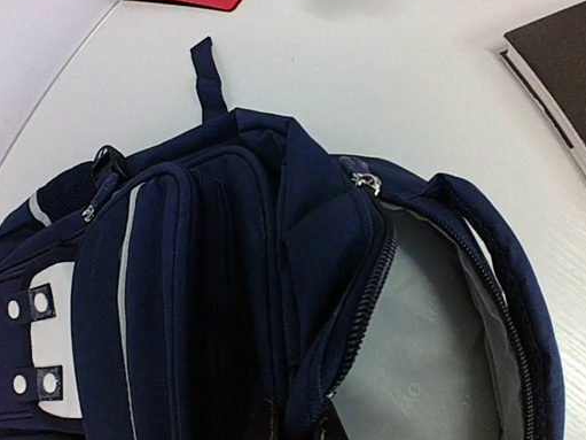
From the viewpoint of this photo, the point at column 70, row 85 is 43.0 cm away.
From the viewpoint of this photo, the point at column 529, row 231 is 20.6 cm away.
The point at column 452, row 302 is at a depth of 20.0 cm.
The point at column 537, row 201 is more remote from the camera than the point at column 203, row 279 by 2.8 cm.
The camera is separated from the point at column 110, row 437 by 16.3 cm.
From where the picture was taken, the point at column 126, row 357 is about 16.8 cm away.
